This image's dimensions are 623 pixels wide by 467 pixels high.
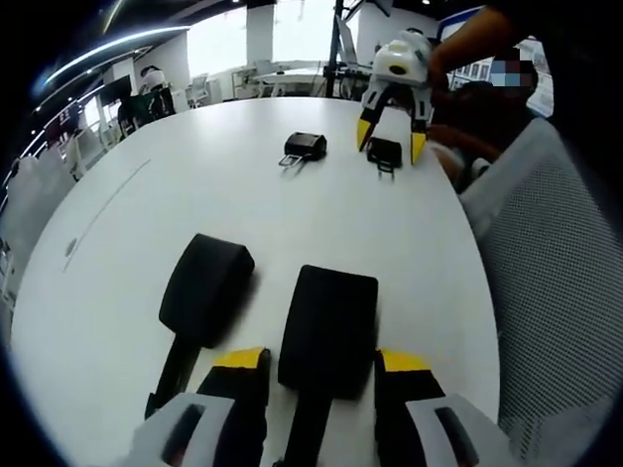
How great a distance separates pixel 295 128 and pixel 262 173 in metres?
0.165

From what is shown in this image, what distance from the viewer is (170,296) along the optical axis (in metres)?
0.113

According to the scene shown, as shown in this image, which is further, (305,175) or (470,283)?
(305,175)

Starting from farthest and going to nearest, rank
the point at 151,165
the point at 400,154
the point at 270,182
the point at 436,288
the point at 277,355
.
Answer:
the point at 151,165 → the point at 400,154 → the point at 270,182 → the point at 436,288 → the point at 277,355

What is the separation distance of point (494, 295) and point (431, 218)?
0.384 ft

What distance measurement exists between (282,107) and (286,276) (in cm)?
49.4

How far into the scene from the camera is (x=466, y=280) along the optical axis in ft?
0.492

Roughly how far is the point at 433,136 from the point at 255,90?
4251mm

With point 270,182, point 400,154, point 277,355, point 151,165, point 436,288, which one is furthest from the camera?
point 151,165

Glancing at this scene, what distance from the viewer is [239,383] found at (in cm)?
6.6

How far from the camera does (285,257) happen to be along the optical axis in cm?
16.7

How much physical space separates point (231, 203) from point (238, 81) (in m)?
4.866

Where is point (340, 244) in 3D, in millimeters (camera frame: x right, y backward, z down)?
(25, -176, 9)

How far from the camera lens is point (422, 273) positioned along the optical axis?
0.157m

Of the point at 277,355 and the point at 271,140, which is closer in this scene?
the point at 277,355

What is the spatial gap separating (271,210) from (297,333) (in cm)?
12.9

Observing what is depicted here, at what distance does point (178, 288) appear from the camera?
0.117m

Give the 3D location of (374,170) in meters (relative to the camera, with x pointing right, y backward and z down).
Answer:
(0.081, -0.257, -0.084)

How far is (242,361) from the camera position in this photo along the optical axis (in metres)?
0.083

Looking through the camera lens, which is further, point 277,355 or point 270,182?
point 270,182

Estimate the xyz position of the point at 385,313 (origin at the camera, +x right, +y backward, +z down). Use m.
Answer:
(0.053, -0.135, 0.057)

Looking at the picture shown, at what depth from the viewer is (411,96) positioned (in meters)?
0.249

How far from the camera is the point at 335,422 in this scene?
0.284ft
